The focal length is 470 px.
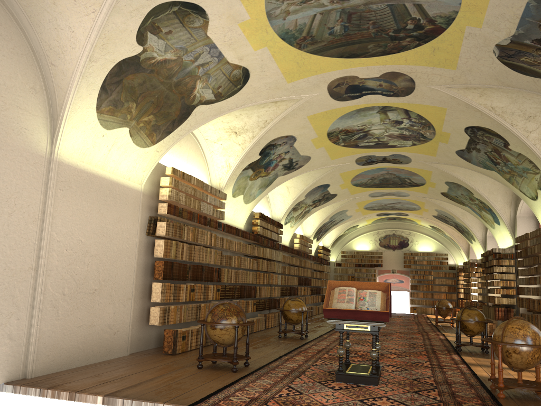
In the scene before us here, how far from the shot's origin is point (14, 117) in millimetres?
8141

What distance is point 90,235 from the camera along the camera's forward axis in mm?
9956

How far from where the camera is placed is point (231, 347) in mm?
13525

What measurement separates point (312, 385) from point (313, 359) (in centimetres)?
312

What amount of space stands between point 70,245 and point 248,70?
18.9 feet

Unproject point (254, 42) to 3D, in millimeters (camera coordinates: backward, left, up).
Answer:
(-10407, 346, 3782)

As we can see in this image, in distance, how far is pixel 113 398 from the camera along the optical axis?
7309 millimetres

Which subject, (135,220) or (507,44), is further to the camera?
(135,220)

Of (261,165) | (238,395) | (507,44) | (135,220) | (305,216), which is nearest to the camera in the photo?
(238,395)

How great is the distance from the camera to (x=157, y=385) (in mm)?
8265

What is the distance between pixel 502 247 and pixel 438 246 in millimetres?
15266

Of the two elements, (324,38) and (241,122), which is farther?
(241,122)

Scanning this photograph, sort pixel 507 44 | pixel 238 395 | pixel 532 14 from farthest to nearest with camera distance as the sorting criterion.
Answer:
pixel 507 44 → pixel 532 14 → pixel 238 395

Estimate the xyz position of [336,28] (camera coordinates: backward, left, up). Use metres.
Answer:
(-10.33, -1.46, 4.06)

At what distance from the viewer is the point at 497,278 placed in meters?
20.4

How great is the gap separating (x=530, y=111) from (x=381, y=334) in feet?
33.6

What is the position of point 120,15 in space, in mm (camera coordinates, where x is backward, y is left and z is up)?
(-8178, 2624, 3434)

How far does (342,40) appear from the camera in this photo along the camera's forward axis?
10.8 m

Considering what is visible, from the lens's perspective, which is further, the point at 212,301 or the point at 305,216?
the point at 305,216

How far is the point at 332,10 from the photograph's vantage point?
31.7 ft

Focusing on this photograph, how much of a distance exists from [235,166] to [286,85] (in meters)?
4.05

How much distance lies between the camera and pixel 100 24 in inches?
319

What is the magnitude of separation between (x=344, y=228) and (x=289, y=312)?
22.0 meters
